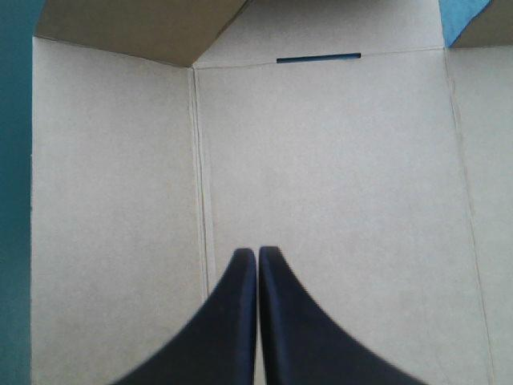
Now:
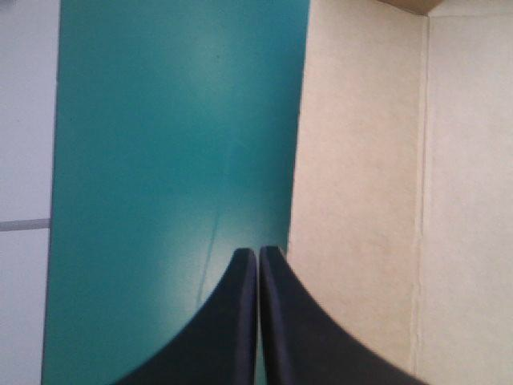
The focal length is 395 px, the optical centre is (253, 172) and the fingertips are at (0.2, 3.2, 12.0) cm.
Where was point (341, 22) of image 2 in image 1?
[80, 74]
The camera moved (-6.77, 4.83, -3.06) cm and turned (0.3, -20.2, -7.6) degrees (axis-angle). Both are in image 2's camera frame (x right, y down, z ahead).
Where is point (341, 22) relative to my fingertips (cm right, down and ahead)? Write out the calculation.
In image 1: (80, 74)
Lens distortion: small
Corrected for the turn = (80, 74) rotated by (-0.3, 20.2, 7.6) degrees = (242, 72)
Shift in x = 242 − 341 = -99 px
Pixels from centre = 242 − 253 = -11 px
Depth = (focal length × move right − pixels from centre × move ahead) / shift = (395 × (-6.77) − (-11) × (-3.06)) / (-99) = (-2674.15 − 33.66) / (-99) = -2707.81 / (-99) = 27.4 cm
Right of the camera = (x − centre x) × depth / focal length = (341 − 253) × 27.4 / 395 = 6.1 cm
Down from the camera = (y − centre y) × depth / focal length = (22 − 172) × 27.4 / 395 = -10.4 cm
Offset = (right, down, depth) − fingertips = (6.1, -10.4, 27.4) − (0.2, 3.2, 12.0) = (5.9, -13.6, 15.4) cm
Between the fingers? no
